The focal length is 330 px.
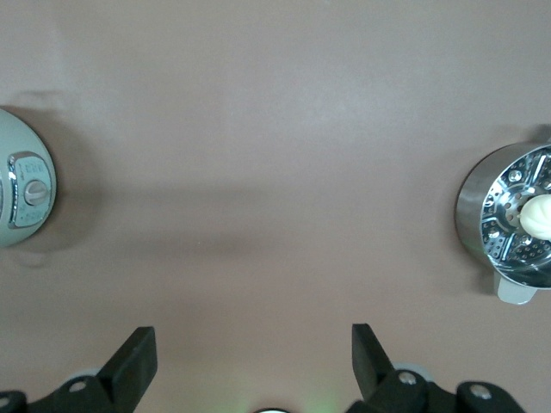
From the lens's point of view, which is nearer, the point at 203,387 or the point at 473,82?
the point at 473,82

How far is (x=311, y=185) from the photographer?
58.9 centimetres

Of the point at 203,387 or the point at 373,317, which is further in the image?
the point at 203,387

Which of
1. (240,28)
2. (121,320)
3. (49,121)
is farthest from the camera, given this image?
(121,320)

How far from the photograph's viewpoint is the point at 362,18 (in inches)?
20.95

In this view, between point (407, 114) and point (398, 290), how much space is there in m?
0.32

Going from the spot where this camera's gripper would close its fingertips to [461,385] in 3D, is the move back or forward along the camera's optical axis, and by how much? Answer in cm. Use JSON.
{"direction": "back", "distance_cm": 6.2}

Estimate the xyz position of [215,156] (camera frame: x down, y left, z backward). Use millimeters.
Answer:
(-90, 108, -583)

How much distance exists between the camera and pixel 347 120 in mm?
565

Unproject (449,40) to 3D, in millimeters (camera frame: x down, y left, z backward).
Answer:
(-271, -279, -536)

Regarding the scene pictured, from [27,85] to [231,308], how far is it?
20.95 inches

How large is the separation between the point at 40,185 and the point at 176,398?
0.49 m

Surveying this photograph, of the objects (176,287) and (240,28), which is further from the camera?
(176,287)

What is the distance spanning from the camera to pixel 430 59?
0.54m

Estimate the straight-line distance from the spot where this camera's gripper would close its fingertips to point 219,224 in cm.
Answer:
45.6

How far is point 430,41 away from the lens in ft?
1.76

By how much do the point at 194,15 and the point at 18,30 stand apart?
294 millimetres

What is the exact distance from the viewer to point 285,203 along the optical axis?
1.958 feet

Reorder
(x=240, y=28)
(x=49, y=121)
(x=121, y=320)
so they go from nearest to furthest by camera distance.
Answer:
(x=240, y=28), (x=49, y=121), (x=121, y=320)

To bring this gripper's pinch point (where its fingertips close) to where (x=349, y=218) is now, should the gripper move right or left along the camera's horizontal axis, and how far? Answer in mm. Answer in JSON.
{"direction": "right", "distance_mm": 139}

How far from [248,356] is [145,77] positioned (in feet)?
1.81

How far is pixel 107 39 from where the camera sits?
54.8 centimetres

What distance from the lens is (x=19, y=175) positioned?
491 mm

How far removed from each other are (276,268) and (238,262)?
0.07 m

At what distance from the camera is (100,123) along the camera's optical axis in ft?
1.89

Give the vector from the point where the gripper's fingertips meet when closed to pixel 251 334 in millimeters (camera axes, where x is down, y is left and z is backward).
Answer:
(189, 40, -489)

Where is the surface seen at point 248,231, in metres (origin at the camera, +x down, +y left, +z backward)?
(0.042, 0.053, -0.609)
